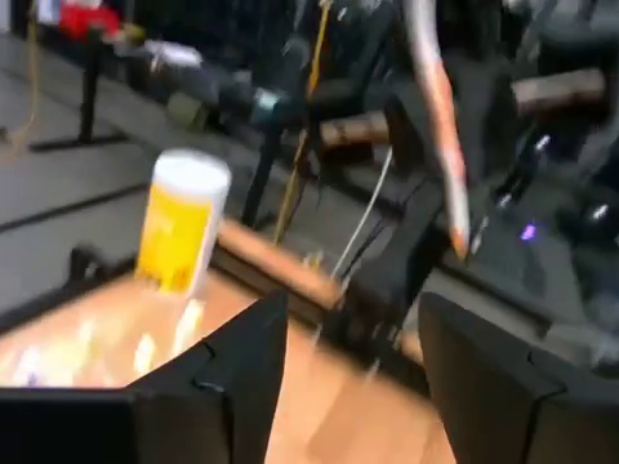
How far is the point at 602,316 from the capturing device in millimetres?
2638

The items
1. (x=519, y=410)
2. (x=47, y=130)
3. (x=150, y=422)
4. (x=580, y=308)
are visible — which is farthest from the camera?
(x=47, y=130)

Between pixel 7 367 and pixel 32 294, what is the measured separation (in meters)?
1.415

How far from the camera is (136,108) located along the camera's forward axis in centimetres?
375.9

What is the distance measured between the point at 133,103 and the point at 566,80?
419.7cm

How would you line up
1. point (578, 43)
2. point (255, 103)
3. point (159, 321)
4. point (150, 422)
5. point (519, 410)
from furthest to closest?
point (255, 103) → point (159, 321) → point (578, 43) → point (519, 410) → point (150, 422)

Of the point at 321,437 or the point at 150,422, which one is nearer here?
the point at 150,422

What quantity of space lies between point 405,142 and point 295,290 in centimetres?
55.1

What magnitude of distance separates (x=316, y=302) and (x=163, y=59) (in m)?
1.986

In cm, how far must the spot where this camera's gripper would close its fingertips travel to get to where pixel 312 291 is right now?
69.2

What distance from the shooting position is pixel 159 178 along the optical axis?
0.581 meters

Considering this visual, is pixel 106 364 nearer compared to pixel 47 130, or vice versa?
pixel 106 364

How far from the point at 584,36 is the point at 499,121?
69mm

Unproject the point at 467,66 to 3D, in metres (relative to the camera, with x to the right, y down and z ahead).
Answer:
(0.094, -0.099, 0.248)

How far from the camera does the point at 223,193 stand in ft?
2.011

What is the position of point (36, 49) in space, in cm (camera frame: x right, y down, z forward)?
(-275.1, -184.0, 421.0)

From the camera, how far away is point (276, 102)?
226.2cm

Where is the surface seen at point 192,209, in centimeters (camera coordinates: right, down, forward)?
(-16.3, -3.1, 58.4)

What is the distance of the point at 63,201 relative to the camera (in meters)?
2.272

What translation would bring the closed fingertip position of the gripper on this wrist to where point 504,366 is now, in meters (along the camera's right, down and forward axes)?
(0.020, 0.001, -0.044)

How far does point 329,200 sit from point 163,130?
1530mm

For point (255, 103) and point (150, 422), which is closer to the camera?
point (150, 422)

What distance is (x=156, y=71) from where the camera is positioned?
2140mm

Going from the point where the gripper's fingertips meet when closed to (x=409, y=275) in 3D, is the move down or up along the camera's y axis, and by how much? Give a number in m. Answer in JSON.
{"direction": "down", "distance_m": 0.045}

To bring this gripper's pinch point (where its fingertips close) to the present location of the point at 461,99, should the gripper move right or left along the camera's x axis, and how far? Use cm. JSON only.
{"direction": "right", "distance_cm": 7.4}

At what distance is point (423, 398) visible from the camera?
2.167ft

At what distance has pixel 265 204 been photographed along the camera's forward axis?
289.5cm
